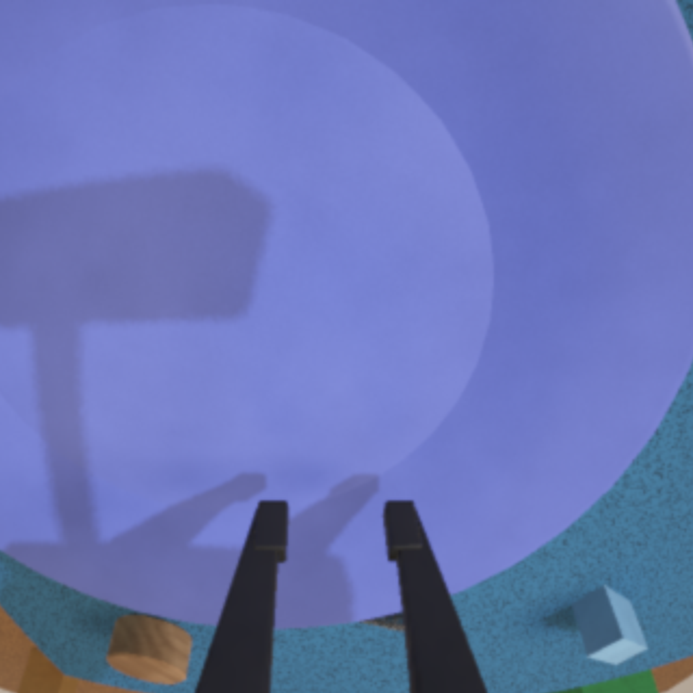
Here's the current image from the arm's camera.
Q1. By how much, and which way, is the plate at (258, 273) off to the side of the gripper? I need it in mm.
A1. left: 19 millimetres

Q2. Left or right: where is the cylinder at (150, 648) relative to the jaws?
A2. left

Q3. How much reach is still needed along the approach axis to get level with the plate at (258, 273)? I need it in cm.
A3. 1.6 centimetres

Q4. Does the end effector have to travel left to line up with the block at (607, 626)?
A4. no

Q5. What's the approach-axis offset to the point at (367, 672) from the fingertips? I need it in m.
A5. 0.021 metres

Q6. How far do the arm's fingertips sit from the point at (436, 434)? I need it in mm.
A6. 35 millimetres

